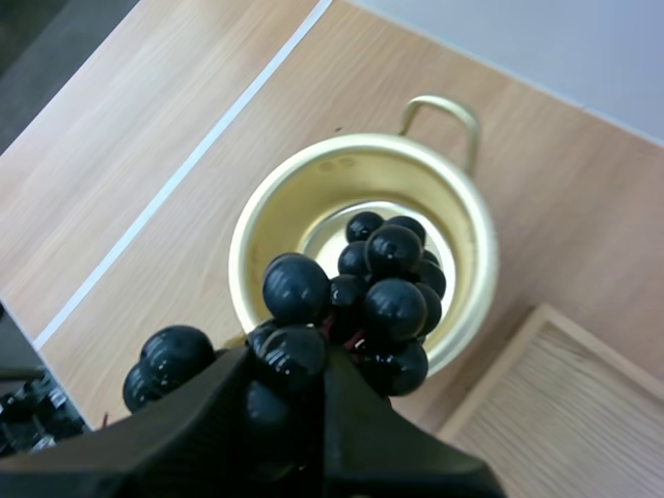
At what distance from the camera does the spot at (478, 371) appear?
Approximately 276 mm.
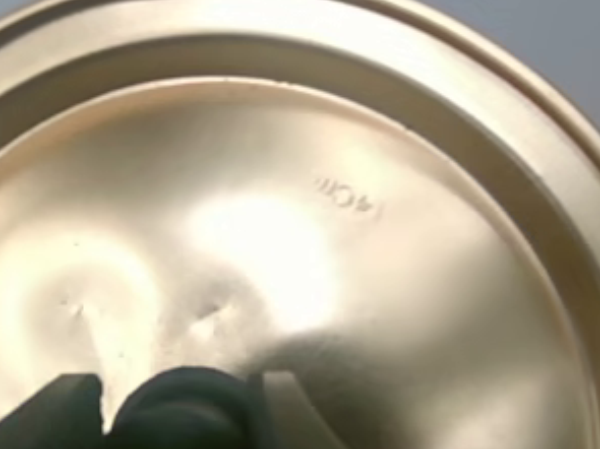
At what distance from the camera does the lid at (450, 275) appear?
Approximately 142 mm.
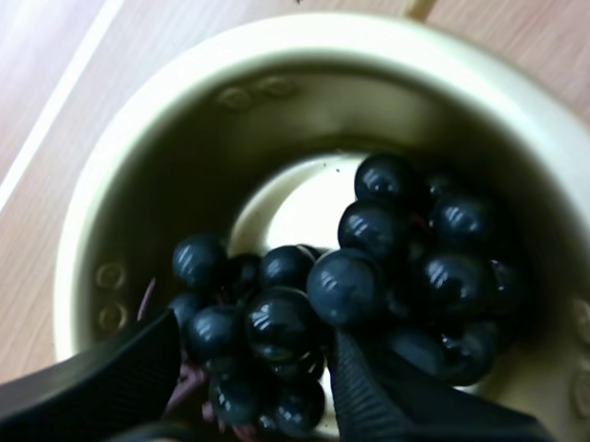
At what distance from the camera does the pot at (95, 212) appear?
Approximately 121 mm.
